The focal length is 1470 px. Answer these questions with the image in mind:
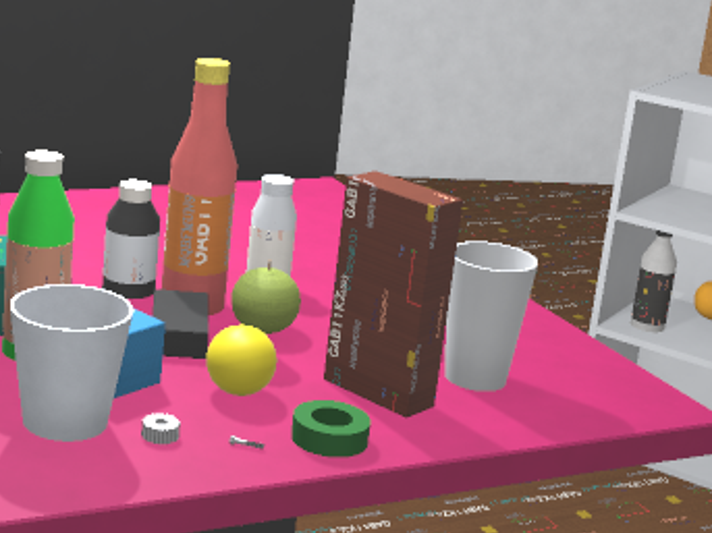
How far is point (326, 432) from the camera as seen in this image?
1.105 meters

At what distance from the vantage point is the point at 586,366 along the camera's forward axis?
1.341 m

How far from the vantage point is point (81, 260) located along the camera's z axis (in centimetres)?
144.1

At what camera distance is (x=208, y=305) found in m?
1.301

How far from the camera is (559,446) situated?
1.182 meters

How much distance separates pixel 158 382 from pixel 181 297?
13.6 cm

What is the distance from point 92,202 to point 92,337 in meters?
0.598

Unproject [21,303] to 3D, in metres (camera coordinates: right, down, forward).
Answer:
(-0.250, 0.029, 1.088)

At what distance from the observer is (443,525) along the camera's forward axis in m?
2.616

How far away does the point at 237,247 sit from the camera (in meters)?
1.530

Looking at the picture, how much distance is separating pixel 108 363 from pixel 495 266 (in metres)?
0.375

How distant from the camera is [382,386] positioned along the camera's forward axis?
120.0 cm

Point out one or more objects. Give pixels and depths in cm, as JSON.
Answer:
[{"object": "bottle", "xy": [131, 243], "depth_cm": 134.0}, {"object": "cup", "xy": [69, 359], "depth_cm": 104.5}, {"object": "box", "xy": [183, 322], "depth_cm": 125.6}]

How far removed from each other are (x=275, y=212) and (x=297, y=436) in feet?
1.048

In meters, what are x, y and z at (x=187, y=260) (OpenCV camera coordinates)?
(-0.151, -0.005, 1.320)
